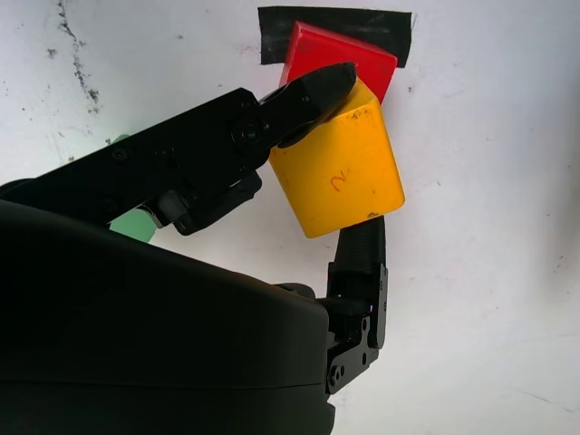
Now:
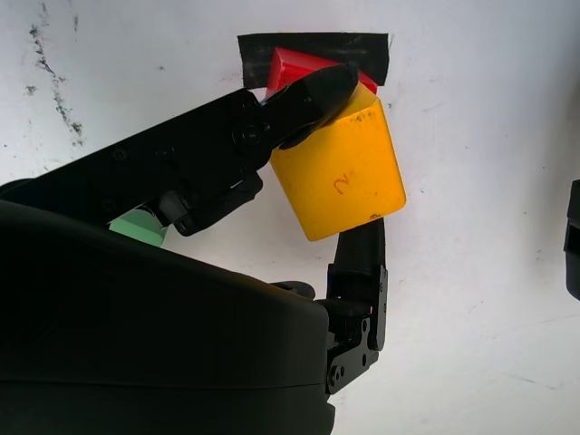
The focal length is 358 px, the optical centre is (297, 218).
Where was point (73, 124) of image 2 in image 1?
[90, 91]
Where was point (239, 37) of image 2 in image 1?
[259, 9]
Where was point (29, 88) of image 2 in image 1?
[50, 51]
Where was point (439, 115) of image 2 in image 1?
[460, 103]
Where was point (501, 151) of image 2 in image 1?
[524, 146]
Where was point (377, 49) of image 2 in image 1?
[399, 28]
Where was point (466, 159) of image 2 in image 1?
[486, 152]
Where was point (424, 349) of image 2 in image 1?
[432, 354]
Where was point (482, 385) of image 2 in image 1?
[491, 399]
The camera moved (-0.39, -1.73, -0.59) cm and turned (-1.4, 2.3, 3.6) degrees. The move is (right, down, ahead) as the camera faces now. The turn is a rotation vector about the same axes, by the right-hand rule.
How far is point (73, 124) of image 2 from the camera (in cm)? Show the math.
In image 1: (90, 91)
Lens distortion: small
Corrected for the turn = (90, 91) rotated by (1.4, -2.3, -3.6) degrees = (60, 92)
Shift in y = 92 - 124 = -32 px
Pixels from centre = 92 - 218 = -126 px
Depth = (focal length * move down - pixels from centre * move ahead) / shift = (358 * (-1.73) - (-126) * (-0.59)) / (-32) = (-619.34 - 74.34) / (-32) = -693.68 / (-32) = 21.7 cm
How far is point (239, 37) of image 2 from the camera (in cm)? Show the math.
In image 1: (259, 9)
Lens distortion: small
Corrected for the turn = (259, 9) rotated by (1.4, -2.3, -3.6) degrees = (230, -1)
Shift in y = -1 - 37 = -38 px
Pixels from centre = -1 - 218 = -219 px
Depth = (focal length * move down - pixels from centre * move ahead) / shift = (358 * (-1.73) - (-219) * (-0.59)) / (-38) = (-619.34 - 129.21) / (-38) = -748.55 / (-38) = 19.7 cm
